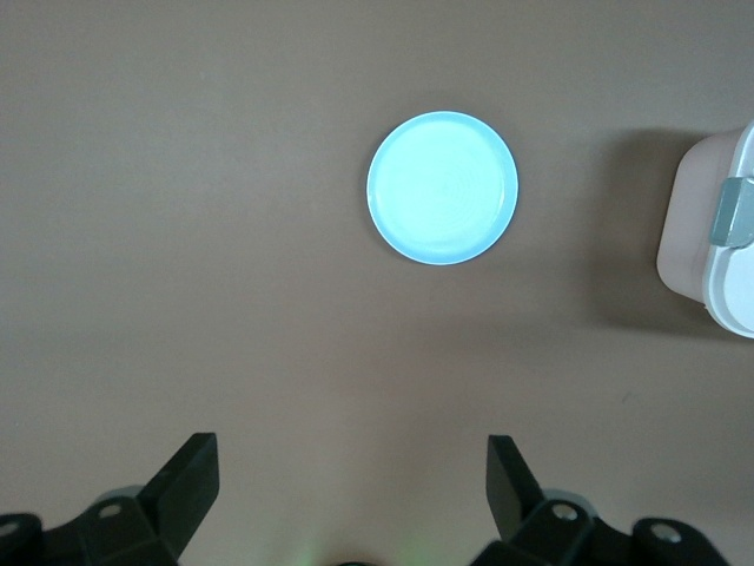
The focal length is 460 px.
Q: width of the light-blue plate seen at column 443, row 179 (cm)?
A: Best guess: 18.5 centimetres.
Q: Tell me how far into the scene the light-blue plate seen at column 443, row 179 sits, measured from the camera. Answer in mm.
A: Maybe 573 millimetres.
